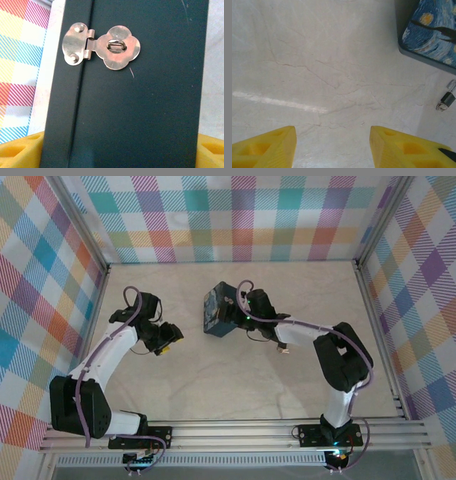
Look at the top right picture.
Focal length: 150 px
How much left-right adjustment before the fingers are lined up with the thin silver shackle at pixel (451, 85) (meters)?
0.293 meters right

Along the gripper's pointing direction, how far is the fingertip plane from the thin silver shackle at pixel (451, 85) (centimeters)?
24.8 centimeters

